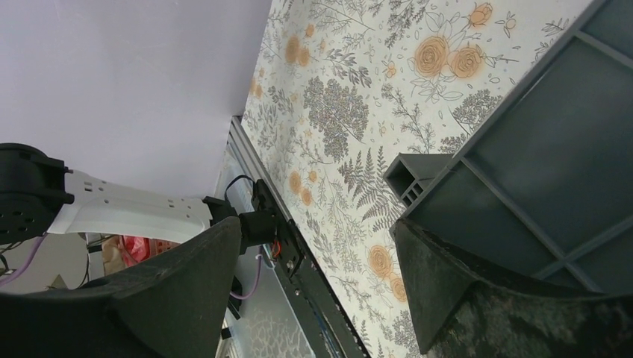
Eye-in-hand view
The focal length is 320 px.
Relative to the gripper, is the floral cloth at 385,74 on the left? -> no
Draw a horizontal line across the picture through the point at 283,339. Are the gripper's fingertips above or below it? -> above
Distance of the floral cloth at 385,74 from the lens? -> approximately 14.6 inches
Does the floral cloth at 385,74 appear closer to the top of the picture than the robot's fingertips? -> yes
